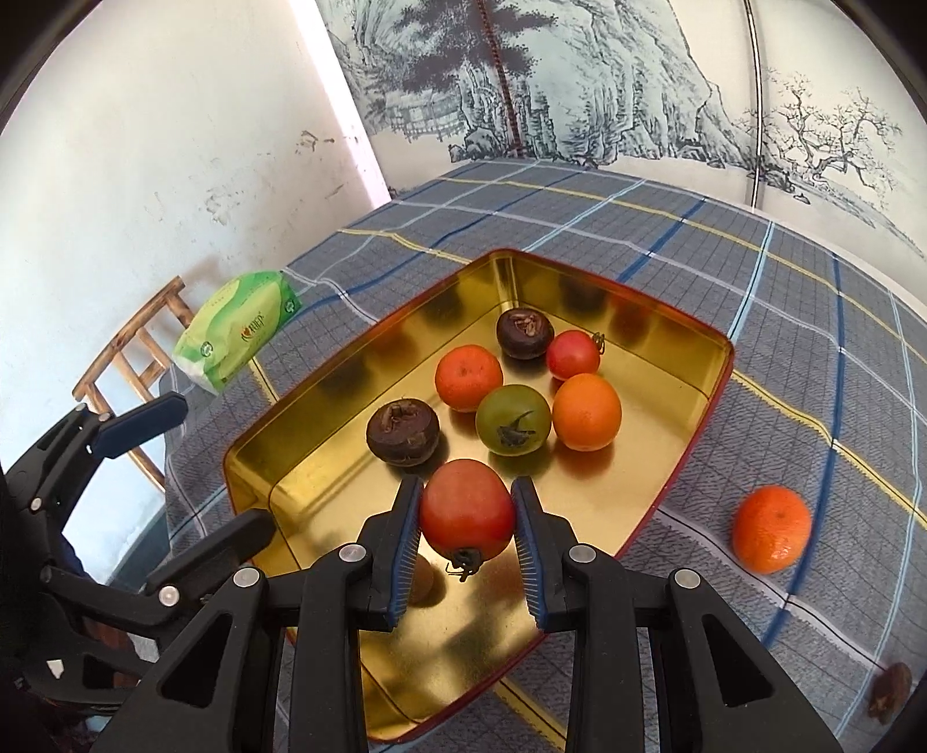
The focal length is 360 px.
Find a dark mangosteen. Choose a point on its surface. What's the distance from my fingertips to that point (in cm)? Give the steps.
Where the fingertips would meet: pixel (467, 490), depth ≈ 12.9 cm
Dark mangosteen: pixel (404, 432), depth ≈ 18.4 cm
Ahead = object depth - fingertip depth = 18.4 - 12.9 = 5.5 cm
Right of the fingertips ≈ -3.3 cm
Down from the fingertips ≈ -1.5 cm
Distance = √(ahead² + right² + down²) = √(5.5² + (-3.3)² + (-1.5)²) = 6.6 cm
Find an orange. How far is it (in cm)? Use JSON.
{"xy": [587, 406], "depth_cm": 16.1}
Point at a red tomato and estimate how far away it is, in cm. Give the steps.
Position in the image: (571, 354)
Edge pixels: (546, 360), (599, 346)
Size in pixels = √((599 - 546)² + (360 - 346)²) = 55 px
True size ≈ 3.2 cm
Distance = focal length · true size / size in pixels = 360 · 3.2 / 55 = 20.9 cm
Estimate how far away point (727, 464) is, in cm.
15.1
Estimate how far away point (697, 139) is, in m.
0.398
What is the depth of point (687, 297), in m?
0.238
